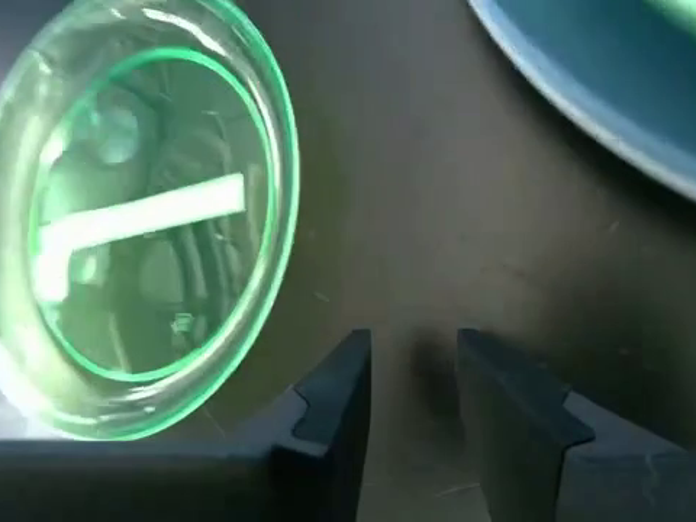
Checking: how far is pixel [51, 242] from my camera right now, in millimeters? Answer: 159 millimeters
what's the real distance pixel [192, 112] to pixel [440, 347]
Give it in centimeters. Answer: 10.2 centimeters
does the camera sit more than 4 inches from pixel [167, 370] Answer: yes
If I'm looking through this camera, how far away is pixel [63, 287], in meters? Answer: 0.157 meters
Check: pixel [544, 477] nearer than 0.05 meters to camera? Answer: no
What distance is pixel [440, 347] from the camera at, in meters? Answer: 0.124 meters
